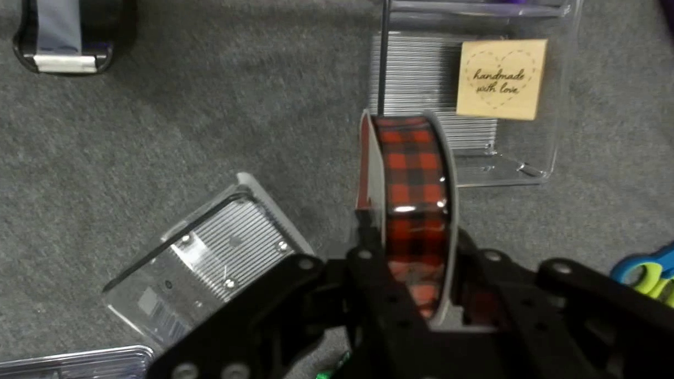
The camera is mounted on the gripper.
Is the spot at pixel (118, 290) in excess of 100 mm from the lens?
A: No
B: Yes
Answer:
B
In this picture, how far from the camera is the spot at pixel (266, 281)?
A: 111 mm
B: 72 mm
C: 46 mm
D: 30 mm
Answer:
A
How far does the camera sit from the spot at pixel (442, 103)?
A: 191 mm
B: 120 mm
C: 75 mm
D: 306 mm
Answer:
D
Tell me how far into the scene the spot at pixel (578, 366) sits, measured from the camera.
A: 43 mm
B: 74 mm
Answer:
B
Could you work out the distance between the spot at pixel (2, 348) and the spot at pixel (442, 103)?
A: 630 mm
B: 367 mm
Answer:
B
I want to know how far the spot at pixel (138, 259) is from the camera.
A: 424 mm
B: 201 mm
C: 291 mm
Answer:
C
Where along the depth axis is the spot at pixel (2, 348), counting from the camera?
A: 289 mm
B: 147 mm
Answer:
A
